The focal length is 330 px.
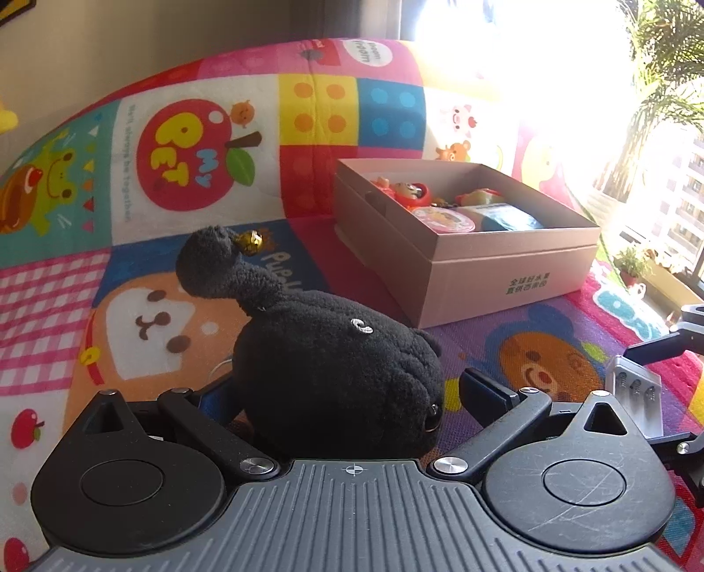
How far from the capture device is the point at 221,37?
809 millimetres

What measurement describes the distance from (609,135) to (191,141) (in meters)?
1.848

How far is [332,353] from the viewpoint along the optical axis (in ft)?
0.329

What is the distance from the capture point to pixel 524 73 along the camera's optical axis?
46.5cm

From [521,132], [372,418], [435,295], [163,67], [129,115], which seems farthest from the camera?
[163,67]

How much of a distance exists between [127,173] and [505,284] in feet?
1.243

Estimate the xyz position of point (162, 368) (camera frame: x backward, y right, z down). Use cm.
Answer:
(-17.1, -11.4, 4.7)

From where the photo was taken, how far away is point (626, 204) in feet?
3.929

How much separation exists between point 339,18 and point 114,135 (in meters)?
0.573

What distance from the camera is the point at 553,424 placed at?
81 mm

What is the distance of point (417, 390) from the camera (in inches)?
3.86

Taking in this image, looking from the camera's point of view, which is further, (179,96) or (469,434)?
(179,96)

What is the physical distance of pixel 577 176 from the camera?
23.09 inches

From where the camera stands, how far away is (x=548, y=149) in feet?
1.696

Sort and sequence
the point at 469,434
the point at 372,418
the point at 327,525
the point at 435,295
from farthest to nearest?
the point at 435,295
the point at 469,434
the point at 372,418
the point at 327,525

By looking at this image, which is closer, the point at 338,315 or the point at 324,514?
the point at 324,514

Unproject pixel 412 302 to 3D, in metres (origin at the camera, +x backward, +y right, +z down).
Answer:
(-0.212, 0.039, 0.008)

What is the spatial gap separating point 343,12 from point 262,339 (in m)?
0.751

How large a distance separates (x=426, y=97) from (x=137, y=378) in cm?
45.8

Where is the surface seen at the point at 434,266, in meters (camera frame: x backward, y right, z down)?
(-0.185, 0.047, -0.014)

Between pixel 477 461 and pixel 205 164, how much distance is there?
1.188ft

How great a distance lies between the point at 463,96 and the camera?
41.4 centimetres
